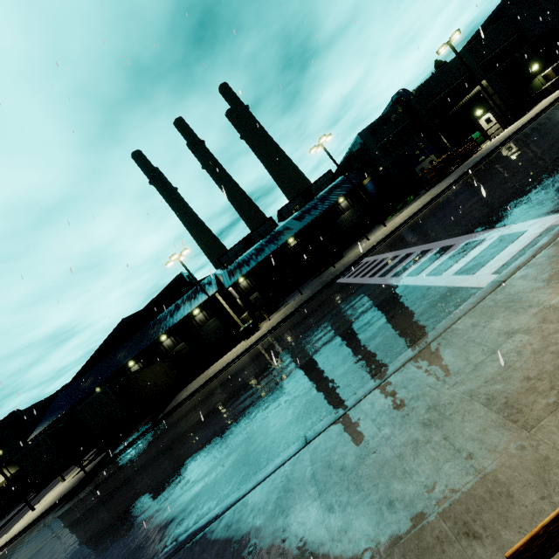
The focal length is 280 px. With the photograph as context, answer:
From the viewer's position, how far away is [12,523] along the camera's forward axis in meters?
30.2

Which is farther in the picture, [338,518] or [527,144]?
[527,144]

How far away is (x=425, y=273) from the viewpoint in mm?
9539

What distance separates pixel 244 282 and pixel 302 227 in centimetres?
1211

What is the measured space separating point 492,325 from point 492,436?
217 cm

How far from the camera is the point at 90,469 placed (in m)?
22.8

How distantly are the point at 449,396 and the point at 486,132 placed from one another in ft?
119

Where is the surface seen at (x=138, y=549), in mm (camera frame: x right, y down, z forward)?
(-3478, 6665, 6891)

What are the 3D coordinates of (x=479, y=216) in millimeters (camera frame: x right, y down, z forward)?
(7777, -2457, 10844)

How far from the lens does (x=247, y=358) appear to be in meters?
18.7

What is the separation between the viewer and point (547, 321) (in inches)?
155

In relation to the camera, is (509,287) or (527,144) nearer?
(509,287)

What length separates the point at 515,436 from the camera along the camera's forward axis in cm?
294

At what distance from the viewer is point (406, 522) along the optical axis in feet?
9.66

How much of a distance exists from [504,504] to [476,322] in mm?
3143

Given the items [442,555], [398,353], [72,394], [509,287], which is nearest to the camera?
[442,555]

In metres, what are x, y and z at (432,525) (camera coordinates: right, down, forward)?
(1.51, 2.43, 2.76)

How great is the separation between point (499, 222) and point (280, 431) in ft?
30.3

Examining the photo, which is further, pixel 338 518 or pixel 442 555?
pixel 338 518

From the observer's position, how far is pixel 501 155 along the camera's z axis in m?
18.4

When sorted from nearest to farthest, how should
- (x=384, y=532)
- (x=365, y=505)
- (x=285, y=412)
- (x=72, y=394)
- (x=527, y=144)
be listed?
(x=384, y=532), (x=365, y=505), (x=285, y=412), (x=527, y=144), (x=72, y=394)

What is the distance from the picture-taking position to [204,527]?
17.3 ft

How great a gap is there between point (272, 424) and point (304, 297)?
51.5 ft
